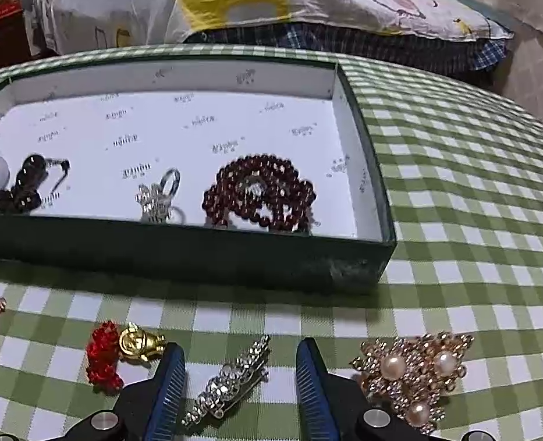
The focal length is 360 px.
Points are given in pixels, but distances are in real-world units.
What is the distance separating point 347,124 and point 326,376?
178 millimetres

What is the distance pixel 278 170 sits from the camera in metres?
0.193

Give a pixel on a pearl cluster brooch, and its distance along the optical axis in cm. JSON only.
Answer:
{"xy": [417, 374], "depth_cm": 11.1}

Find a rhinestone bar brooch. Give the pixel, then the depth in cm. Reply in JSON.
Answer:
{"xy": [231, 386], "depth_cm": 11.3}

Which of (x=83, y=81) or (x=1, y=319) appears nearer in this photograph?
(x=1, y=319)

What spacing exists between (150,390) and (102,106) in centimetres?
26.8

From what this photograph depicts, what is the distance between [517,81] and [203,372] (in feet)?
5.667

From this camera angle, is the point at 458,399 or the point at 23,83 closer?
the point at 458,399

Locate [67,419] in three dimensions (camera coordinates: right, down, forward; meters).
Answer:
(-0.075, 0.072, 0.101)

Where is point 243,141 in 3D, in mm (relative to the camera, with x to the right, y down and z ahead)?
(-18, -54, 237)

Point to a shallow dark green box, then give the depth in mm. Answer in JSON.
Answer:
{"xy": [132, 252], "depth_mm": 138}

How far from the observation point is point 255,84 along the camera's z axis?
0.292 metres

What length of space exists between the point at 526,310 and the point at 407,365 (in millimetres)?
99

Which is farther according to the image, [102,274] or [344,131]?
[344,131]

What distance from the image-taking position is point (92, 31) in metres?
0.789

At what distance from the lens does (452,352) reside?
0.112 meters

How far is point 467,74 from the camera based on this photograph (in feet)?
3.732

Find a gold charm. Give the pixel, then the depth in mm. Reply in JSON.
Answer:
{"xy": [126, 346], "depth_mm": 121}

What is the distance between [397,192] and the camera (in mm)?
213

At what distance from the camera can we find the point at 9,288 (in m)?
0.139

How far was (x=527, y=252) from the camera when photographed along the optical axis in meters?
0.186
